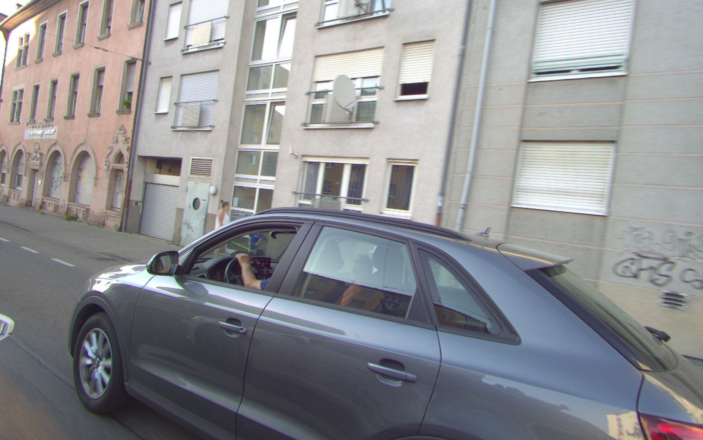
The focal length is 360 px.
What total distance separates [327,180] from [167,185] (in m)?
6.78

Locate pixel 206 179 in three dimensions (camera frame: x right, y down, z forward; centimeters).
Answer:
(-496, -162, 1222)

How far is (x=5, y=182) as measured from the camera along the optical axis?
23.9 meters

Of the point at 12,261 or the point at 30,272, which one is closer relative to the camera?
the point at 30,272

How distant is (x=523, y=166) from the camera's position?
736 cm

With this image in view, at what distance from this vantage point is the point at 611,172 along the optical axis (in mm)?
6624

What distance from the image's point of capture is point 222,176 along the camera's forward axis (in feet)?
38.9

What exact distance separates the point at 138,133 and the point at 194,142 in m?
3.69

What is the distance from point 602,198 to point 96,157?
1923 centimetres

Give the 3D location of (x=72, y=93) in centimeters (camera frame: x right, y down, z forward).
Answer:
(-1470, -687, 1892)

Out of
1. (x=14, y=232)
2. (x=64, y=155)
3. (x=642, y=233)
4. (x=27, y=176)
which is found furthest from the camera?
(x=27, y=176)

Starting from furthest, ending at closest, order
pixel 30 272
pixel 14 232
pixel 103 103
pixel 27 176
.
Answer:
pixel 27 176 → pixel 103 103 → pixel 14 232 → pixel 30 272

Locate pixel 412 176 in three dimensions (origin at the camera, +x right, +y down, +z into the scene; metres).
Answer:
(1.47, -1.27, 8.98)

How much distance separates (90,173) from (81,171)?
1156 millimetres

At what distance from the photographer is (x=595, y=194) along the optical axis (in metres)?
6.74

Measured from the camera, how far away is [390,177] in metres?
8.82

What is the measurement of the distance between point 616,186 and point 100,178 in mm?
18729

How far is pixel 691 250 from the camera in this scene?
5901mm

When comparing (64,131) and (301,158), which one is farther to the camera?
(64,131)

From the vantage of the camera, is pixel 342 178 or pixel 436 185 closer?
pixel 436 185

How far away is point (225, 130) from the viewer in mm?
11844

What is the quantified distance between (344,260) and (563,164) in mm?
6528

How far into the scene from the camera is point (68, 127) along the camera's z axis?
18540 millimetres
